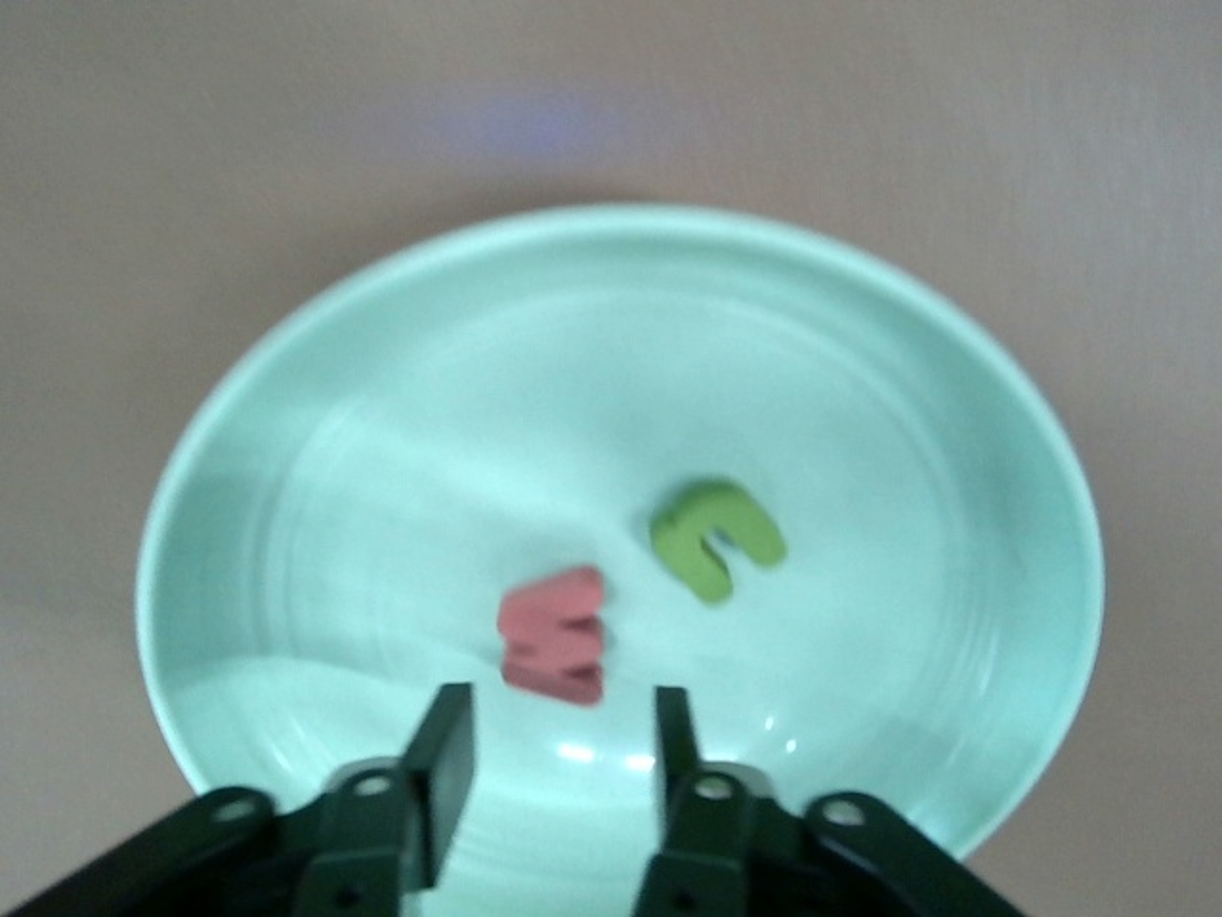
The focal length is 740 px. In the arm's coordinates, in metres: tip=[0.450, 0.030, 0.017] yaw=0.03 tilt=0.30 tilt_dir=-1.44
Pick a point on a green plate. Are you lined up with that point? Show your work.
Green plate: pixel (472, 425)
Going straight down, the gripper lands at: (567, 689)
Offset right in the image ≈ -0.017 m
Offset up in the image ≈ 0.068 m
Image right, in the arm's axes = (cos(yaw), sin(yaw)) = (cos(0.03), sin(0.03)) = (1.000, 0.030)
Image up, in the arm's axes = (-sin(yaw), cos(yaw)) = (-0.030, 1.000)
Move = offset right × image right + offset up × image up = -0.017 × (1.000, 0.030) + 0.068 × (-0.030, 1.000) = (-0.019, 0.067) m
Target = tip + move = (0.450, 0.030) + (-0.019, 0.067) = (0.431, 0.097) m
Distance to move = √((-0.019)² + 0.067²) = 0.070 m
Lined up (within 0.02 m)? 0.070 ≥ 0.02, so no
